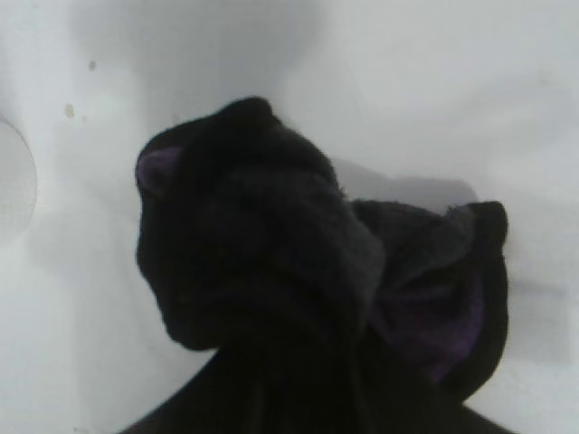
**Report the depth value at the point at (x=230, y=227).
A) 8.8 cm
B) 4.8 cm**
A

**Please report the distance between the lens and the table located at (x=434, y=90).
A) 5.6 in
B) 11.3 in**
A

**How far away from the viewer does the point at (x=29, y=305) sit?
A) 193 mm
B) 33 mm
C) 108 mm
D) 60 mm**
A

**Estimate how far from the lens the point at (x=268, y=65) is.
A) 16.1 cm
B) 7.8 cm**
A

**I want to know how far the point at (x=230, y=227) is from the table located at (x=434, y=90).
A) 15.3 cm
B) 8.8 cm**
B

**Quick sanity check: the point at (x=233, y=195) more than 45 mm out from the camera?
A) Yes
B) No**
A

